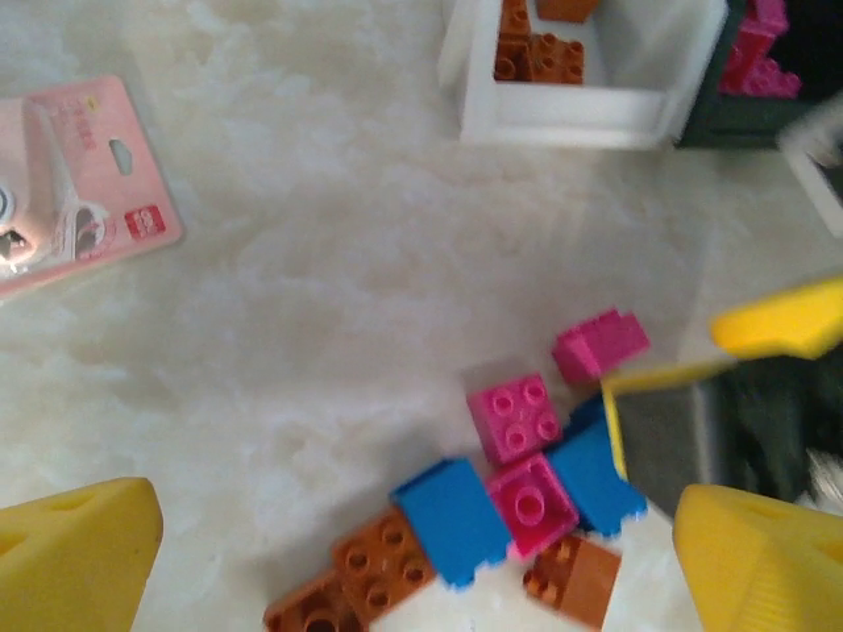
If the image is split into two equal columns numbered 0 and 1 from the left, which holds the pink-and-white packet near (71,192), column 1 or column 0?
=> Column 0
If the pink-and-white packet near (71,192) were slid right in the camera's view with the gripper held still, would the two get closer?
=> Yes
